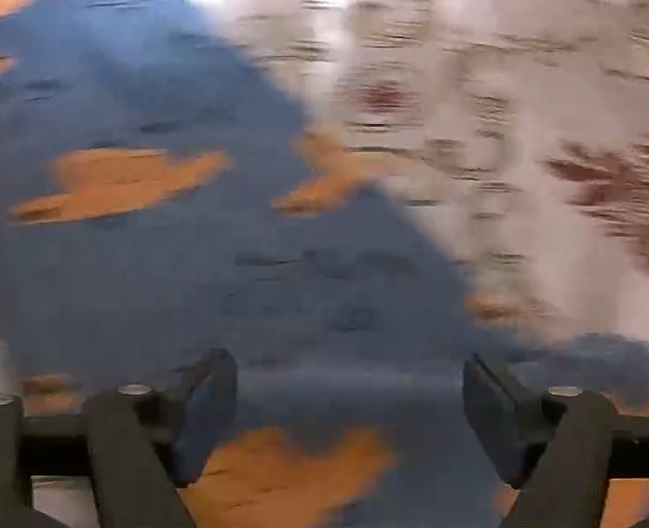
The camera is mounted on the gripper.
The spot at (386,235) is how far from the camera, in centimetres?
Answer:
Seen from the camera, the spot at (386,235) lies at a depth of 28.1 centimetres.
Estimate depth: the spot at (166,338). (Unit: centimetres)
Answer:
The spot at (166,338) sits 22.1 centimetres from the camera.
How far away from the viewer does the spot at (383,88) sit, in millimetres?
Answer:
The depth of the spot at (383,88) is 414 millimetres.
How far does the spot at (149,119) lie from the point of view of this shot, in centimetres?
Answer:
The camera sees the spot at (149,119) at a depth of 31.3 centimetres.
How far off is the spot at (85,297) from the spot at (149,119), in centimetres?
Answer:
The actual distance between the spot at (149,119) and the spot at (85,297) is close to 12.2 centimetres.
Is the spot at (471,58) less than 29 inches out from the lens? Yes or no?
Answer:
yes
